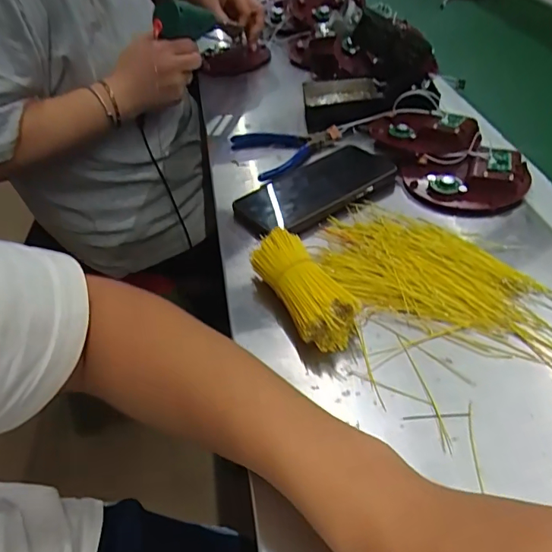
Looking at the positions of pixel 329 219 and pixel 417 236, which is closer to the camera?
pixel 417 236

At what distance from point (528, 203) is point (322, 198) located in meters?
0.20

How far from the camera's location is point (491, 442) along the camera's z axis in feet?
0.94

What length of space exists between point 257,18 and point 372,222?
47.6cm

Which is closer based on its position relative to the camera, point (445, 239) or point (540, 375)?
point (540, 375)

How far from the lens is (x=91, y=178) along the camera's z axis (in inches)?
28.70

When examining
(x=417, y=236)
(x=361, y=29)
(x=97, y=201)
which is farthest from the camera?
(x=97, y=201)

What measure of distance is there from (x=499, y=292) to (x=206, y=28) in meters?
0.57

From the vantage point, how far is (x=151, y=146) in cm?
74.2

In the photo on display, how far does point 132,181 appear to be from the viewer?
0.75m

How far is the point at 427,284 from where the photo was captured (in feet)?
1.25

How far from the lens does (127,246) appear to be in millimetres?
797

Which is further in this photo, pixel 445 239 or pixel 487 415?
pixel 445 239

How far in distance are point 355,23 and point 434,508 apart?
1.690 ft

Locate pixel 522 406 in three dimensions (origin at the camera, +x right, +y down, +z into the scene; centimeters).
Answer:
(16.0, 8.5, 30.2)

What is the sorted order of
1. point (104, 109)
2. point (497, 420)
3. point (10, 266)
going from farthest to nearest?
1. point (104, 109)
2. point (497, 420)
3. point (10, 266)

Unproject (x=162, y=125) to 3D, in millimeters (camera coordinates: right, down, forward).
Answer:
(-163, -215, 703)

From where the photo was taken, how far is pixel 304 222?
1.489 feet

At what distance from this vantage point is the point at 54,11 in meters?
0.64

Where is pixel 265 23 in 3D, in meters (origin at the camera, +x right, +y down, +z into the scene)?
(-0.017, -0.404, 0.802)

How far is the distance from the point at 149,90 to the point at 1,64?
0.19 metres

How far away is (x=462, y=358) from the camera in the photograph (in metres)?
0.34

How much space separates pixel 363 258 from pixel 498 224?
0.15 metres
